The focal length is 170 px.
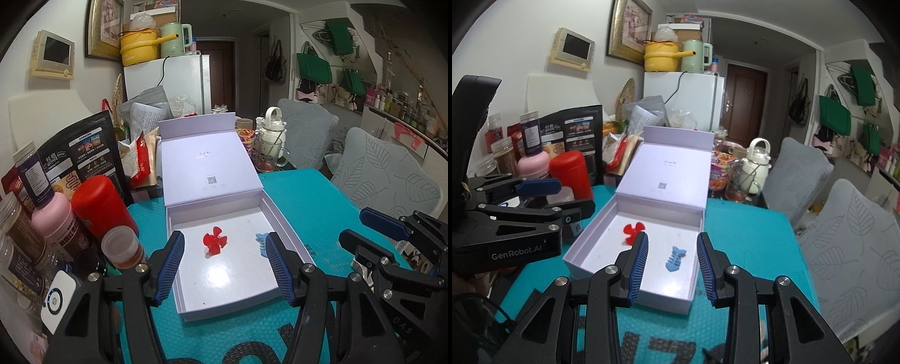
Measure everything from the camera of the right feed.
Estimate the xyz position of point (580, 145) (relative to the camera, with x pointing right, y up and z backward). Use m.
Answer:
(-0.264, 0.133, -0.437)

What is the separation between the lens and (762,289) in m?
0.07

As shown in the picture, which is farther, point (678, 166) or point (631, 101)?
point (631, 101)

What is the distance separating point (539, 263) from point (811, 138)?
2.16 metres

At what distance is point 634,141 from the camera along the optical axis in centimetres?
52.6

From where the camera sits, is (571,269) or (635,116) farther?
(635,116)

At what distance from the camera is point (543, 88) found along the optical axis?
0.37m

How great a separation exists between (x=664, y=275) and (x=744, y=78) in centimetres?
399.7

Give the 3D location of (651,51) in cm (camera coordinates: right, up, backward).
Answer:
(-12.3, 85.4, -79.2)

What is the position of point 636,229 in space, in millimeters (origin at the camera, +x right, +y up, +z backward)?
(-74, -80, -348)

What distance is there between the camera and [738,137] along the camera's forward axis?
361.2 cm

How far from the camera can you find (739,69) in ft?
9.28

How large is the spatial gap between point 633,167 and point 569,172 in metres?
0.18

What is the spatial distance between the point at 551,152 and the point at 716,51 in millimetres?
3596

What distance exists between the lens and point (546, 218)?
9.4 centimetres

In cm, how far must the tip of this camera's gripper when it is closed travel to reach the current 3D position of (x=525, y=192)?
15.6

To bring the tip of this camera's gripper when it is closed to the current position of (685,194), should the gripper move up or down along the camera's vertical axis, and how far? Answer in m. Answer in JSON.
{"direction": "up", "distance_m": 0.027}

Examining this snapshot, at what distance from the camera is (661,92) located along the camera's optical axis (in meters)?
0.95

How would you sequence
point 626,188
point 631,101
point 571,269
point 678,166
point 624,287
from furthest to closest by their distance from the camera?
point 631,101 → point 678,166 → point 626,188 → point 571,269 → point 624,287

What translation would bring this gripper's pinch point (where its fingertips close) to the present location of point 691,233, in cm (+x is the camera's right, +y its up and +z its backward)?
(4.4, -6.2, -25.9)

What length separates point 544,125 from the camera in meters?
0.37

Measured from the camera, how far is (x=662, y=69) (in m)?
0.86

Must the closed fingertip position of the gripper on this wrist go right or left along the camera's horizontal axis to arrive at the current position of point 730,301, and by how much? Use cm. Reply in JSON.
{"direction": "right", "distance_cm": 2.6}

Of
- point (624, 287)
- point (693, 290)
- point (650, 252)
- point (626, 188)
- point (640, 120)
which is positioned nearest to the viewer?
point (624, 287)

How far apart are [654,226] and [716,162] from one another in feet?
0.95

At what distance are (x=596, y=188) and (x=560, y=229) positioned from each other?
1.514 ft

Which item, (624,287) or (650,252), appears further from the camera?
(650,252)
